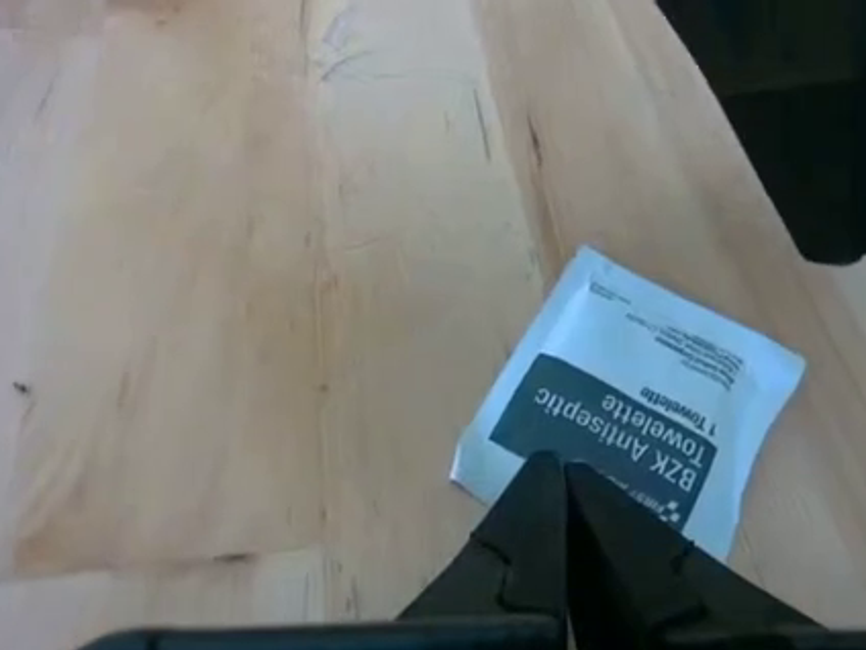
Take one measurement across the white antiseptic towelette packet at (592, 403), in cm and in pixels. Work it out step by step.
Real size ~ 4.8 cm
Edge pixels: (507, 360), (748, 481)
Size in pixels = sqrt((748 - 507)**2 + (481 - 360)**2) = 270 px
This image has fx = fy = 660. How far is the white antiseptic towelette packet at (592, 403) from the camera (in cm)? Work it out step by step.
Distance = focal length * real size / size in pixels = 660 * 4.8 / 270 = 11.7 cm
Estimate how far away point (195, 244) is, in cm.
12.3
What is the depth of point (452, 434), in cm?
11.3
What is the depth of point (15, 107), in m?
0.131
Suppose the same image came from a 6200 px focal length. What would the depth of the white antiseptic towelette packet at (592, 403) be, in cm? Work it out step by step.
Distance = focal length * real size / size in pixels = 6200 * 4.8 / 270 = 110.2 cm
